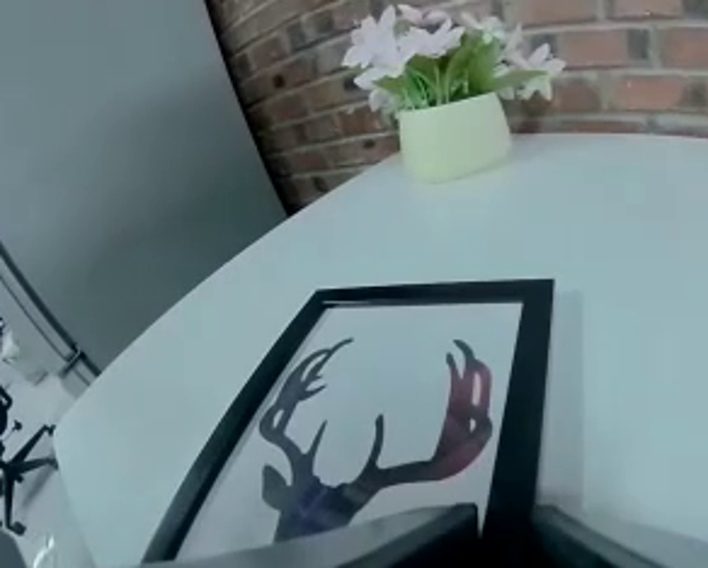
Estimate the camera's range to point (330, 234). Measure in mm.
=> 370 millimeters.
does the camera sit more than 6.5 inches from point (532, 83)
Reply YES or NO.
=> YES.
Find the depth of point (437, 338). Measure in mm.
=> 168 millimeters.
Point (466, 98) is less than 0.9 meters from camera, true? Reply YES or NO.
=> YES.
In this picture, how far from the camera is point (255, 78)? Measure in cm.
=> 79.5 centimeters.
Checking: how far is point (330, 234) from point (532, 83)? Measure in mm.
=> 276 millimeters.
